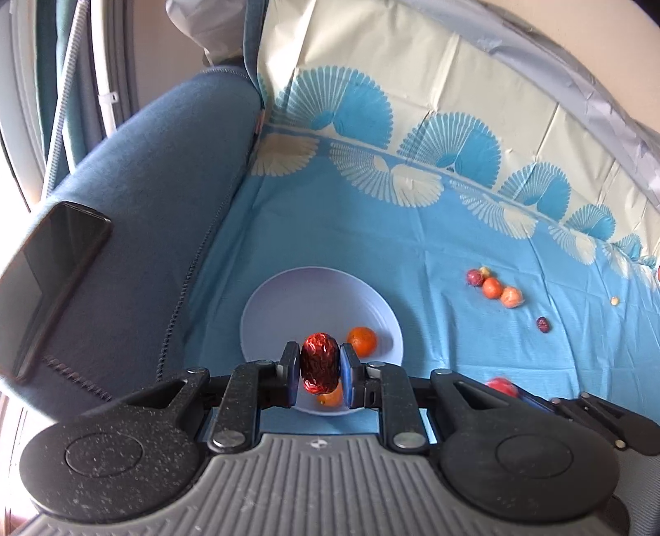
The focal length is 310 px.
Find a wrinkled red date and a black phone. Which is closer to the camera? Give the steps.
Wrinkled red date: at (319, 352), depth ≈ 13.2 cm
Black phone: at (78, 235), depth ≈ 19.6 cm
Compare the depths: 13.2 < 19.6
Answer: wrinkled red date
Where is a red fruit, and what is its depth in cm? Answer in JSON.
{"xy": [475, 278], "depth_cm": 47.6}
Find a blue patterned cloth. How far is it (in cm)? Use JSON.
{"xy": [406, 218], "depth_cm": 55.8}
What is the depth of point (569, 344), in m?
0.440
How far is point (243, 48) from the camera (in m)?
0.490
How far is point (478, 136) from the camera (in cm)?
59.2
